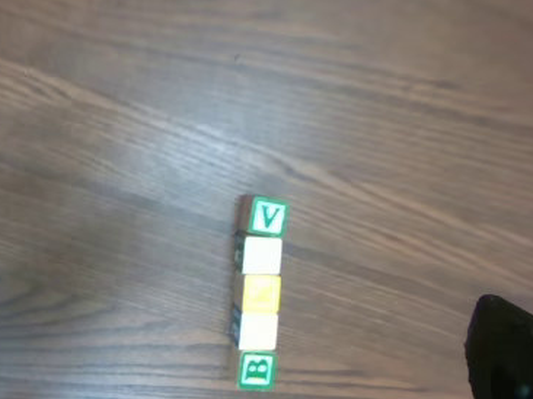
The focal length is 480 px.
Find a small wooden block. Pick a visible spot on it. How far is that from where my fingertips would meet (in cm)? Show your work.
Where the fingertips would meet: at (208, 321), depth ≈ 9.5 cm
Small wooden block: at (258, 361), depth ≈ 37.7 cm
Ahead = object depth − fingertip depth = 37.7 − 9.5 = 28.2 cm
Right of the fingertips ≈ 3.7 cm
Down from the fingertips ≈ 13.2 cm
Total distance = √(ahead² + right² + down²) = √(28.2² + 3.7² + 13.2²) = 31.4 cm
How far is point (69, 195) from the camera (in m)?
0.380
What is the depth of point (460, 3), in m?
0.463
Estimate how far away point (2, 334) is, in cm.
36.6
